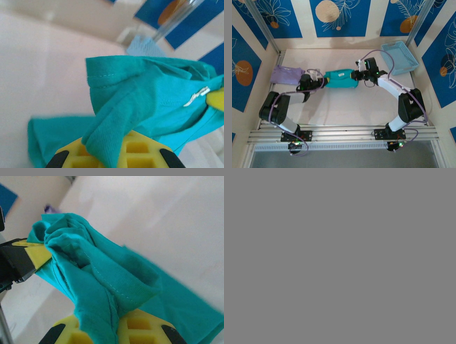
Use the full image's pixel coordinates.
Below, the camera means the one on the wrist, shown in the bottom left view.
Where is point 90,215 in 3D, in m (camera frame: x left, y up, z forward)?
(0.071, 0.151, 0.467)

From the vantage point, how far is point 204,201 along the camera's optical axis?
274mm

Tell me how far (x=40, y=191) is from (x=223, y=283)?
2.430 ft

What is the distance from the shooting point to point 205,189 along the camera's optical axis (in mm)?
282

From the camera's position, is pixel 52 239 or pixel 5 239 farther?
pixel 5 239

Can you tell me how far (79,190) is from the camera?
22.60 inches

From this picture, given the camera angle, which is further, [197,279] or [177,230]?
[177,230]

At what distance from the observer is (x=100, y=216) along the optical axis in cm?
43.6

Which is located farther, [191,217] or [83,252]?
[191,217]

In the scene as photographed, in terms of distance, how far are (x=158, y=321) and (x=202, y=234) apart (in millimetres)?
251

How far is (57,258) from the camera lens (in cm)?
8.1

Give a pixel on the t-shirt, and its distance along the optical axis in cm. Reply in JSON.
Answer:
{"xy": [105, 270], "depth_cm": 7.1}

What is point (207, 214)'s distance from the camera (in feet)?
0.858

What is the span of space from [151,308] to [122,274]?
197 millimetres

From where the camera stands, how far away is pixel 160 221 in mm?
312

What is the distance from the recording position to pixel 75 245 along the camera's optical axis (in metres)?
0.084

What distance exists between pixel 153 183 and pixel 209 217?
182 mm

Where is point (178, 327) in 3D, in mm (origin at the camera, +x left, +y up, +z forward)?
(-105, -104, 212)
